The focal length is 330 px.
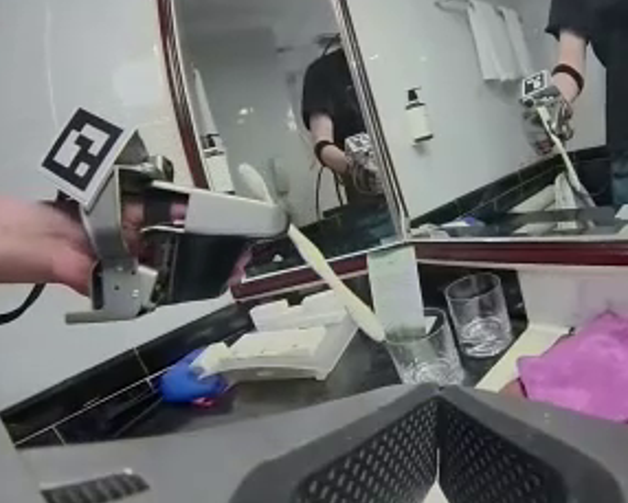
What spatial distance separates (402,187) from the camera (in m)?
0.957

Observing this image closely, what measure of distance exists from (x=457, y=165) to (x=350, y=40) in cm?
55.7

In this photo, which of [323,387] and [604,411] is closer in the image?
[604,411]

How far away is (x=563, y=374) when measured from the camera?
25.1 centimetres

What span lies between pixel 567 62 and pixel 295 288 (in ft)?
2.957

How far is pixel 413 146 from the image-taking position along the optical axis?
38.12 inches

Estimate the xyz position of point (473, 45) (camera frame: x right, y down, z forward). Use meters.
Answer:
(0.592, -0.854, 1.084)

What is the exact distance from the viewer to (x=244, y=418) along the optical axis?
495mm

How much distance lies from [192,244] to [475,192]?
3.616ft

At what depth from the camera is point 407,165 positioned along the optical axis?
3.155 feet

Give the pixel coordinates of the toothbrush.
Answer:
(345, 299)

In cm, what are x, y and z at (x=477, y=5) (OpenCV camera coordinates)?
(58.9, -101.7, 101.9)

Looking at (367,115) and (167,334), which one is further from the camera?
(367,115)

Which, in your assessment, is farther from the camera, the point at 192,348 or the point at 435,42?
the point at 435,42

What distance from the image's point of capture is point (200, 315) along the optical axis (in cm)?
73.8

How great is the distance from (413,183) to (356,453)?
0.985 meters

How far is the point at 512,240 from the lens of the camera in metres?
0.375

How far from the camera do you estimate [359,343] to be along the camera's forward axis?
57.3 cm
